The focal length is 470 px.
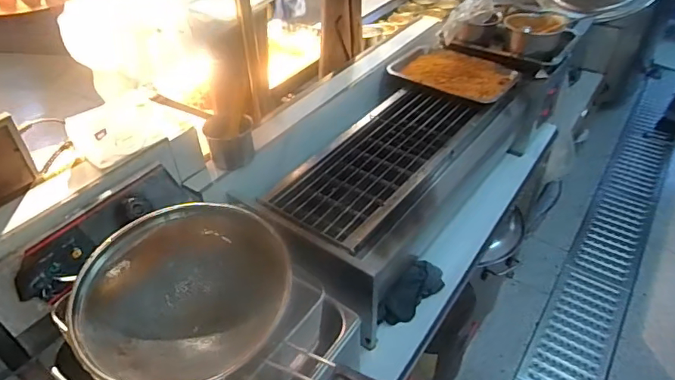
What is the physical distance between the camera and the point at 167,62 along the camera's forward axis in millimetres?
1677

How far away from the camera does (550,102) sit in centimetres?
134.1

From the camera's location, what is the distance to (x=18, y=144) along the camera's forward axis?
72.1 cm

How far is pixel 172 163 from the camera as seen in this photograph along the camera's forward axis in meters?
0.85

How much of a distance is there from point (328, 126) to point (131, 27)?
2.918 feet

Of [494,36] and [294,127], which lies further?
[494,36]

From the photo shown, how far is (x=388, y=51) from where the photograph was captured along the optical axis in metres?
1.25

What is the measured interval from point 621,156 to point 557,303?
108.6 centimetres

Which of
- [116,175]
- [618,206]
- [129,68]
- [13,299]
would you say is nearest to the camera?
[13,299]

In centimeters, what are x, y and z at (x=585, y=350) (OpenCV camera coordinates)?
(88.0, 57.1, 168.3)

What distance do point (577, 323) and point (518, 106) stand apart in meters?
1.00

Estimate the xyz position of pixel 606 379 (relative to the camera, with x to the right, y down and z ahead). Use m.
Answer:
(0.917, 0.646, 1.615)

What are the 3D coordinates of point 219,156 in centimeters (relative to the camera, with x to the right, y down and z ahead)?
(-22.5, -6.4, 90.8)

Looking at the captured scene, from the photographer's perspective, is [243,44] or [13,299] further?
[243,44]

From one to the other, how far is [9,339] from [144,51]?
1.21m

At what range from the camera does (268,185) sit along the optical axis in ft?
3.18

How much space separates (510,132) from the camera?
1.24m

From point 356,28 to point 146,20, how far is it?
745mm

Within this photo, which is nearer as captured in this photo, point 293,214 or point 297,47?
point 293,214

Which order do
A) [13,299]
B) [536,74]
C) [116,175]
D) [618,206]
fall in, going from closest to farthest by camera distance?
1. [13,299]
2. [116,175]
3. [536,74]
4. [618,206]

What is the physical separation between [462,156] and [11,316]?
0.85 metres

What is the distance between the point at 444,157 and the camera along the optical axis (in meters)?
1.00

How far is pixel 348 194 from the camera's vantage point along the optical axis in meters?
0.92
